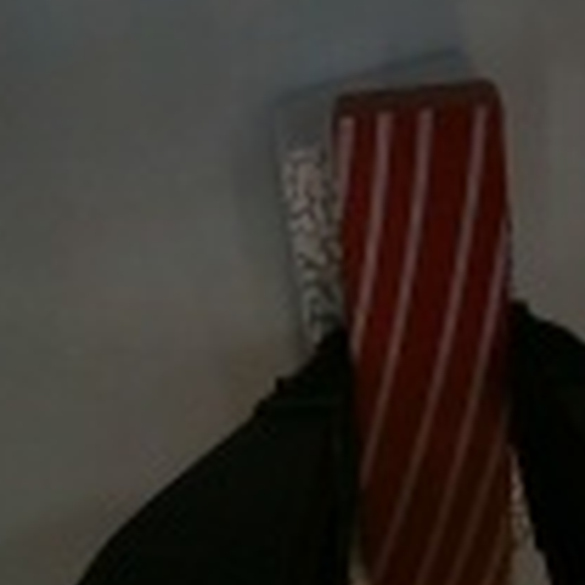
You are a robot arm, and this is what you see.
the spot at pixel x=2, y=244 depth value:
145 millimeters
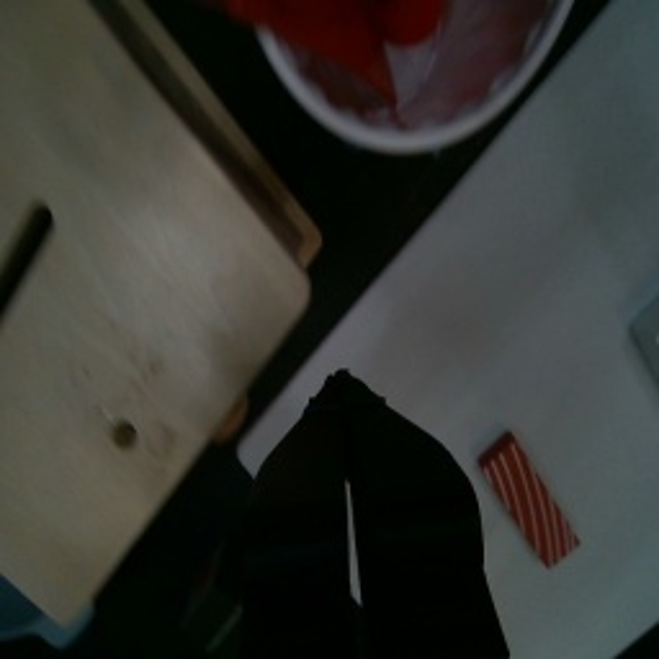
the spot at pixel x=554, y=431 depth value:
238 millimeters
